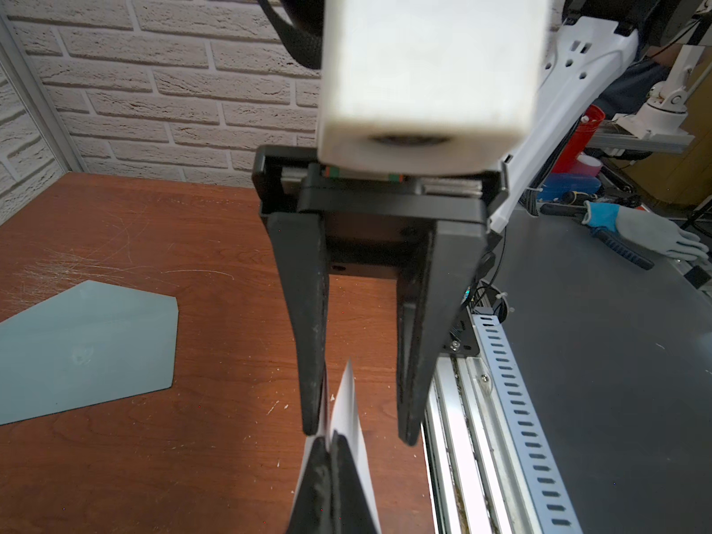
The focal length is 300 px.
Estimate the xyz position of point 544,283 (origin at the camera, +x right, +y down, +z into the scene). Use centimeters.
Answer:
(31.9, 2.8, 54.6)

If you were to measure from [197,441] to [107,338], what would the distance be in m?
0.191

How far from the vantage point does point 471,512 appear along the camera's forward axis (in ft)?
0.995

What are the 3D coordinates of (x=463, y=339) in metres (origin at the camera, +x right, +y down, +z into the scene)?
(0.148, 0.096, 0.433)

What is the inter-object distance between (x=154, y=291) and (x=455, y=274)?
18.35 inches

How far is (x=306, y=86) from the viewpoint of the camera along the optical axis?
56.7cm

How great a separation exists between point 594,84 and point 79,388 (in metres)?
0.638

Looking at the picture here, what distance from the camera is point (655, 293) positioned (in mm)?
562

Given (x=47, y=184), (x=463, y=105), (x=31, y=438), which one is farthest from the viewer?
(x=47, y=184)

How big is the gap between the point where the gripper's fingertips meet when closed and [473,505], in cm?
30.5

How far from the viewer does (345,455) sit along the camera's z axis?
0.264ft

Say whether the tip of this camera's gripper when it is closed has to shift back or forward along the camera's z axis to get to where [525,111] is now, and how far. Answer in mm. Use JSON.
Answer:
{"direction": "back", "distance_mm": 47}

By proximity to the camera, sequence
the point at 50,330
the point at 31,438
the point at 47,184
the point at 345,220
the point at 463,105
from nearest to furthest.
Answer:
the point at 463,105 → the point at 345,220 → the point at 31,438 → the point at 50,330 → the point at 47,184

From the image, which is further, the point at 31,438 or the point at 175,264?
the point at 175,264

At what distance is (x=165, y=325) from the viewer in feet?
1.280

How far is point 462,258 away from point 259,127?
2.004 feet

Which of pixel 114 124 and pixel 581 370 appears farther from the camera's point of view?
pixel 114 124

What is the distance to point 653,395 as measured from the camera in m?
0.424

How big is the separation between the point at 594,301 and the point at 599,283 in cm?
5.0

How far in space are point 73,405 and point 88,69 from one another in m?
0.570

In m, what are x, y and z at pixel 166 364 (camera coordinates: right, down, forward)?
(-0.240, 0.115, 0.355)

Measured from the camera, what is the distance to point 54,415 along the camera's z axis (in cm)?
29.7

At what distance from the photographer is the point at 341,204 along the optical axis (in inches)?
4.46

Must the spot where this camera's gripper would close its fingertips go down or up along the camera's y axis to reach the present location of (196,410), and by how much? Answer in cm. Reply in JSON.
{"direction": "down", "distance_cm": 10.0}

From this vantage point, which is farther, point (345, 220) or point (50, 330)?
point (50, 330)

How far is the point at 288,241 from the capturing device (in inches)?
4.35

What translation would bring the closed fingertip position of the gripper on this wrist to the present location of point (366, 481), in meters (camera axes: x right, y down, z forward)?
(0.013, 0.023, 0.022)
